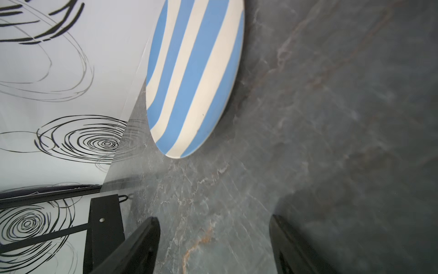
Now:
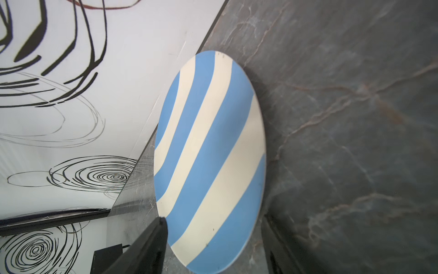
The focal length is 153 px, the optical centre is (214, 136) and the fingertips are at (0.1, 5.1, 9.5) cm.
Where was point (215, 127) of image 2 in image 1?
[202, 28]
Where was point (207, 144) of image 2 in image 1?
[196, 47]
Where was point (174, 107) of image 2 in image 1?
[164, 37]
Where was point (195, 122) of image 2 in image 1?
[184, 37]
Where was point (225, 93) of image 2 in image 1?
out of view
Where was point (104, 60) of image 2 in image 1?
out of view
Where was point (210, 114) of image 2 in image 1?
[197, 20]
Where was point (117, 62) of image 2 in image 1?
out of view
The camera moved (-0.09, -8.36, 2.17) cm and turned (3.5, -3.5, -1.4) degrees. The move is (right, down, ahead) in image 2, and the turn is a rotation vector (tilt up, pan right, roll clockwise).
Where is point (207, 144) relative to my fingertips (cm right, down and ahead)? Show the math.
Same point in image 1: (196, 47)
Lens distortion: small, but non-square pixels can throw off triangulation
Depth by eye ≈ 14.5 cm
Right of the camera = (x − centre x) × depth / focal length = (207 − 214) × 14.5 / 153 = -0.7 cm
Down from the camera = (y − centre y) × depth / focal length = (144 − 136) × 14.5 / 153 = 0.8 cm
Offset = (right, down, depth) − fingertips = (-0.7, 0.8, 14.5) − (0.1, 5.1, 9.5) = (-0.8, -4.3, 5.0) cm
Between the fingers? no
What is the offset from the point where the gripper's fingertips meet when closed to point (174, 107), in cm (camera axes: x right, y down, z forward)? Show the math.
Same point in image 1: (164, 37)
Lens distortion: small, but non-square pixels can throw off triangulation
Depth by eye ≈ 20.8 cm
Right of the camera ≈ -5.4 cm
Down from the camera ≈ -3.7 cm
Offset = (right, down, depth) − fingertips = (-5.4, -3.7, 20.8) − (0.1, 5.1, 9.5) = (-5.5, -8.8, 11.3) cm
Between the fingers? no
